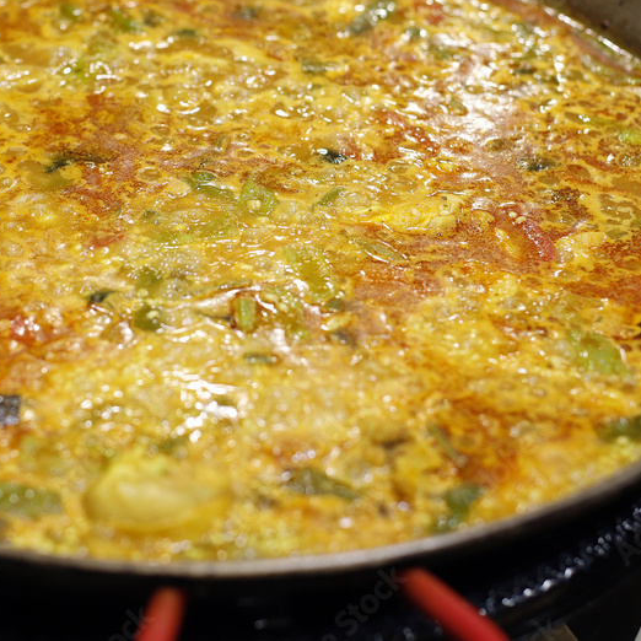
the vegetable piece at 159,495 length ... 61 millimetres
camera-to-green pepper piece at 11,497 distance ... 581 millimetres
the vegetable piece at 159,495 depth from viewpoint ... 570 millimetres
